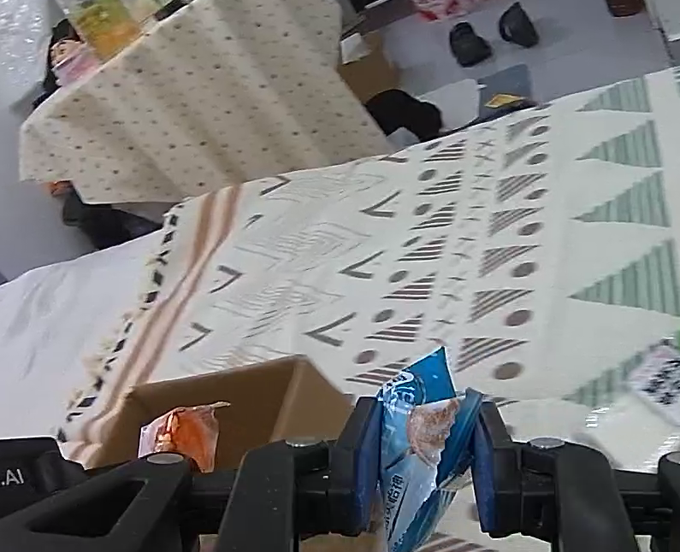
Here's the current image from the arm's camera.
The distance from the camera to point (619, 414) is 0.282 m.
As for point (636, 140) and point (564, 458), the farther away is point (636, 140).
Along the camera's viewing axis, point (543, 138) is 0.541 m out.
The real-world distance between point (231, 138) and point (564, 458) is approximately 0.879 m.
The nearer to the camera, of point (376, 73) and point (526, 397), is point (526, 397).
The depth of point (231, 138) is 0.916 m.
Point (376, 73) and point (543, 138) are 1.588 m apart.
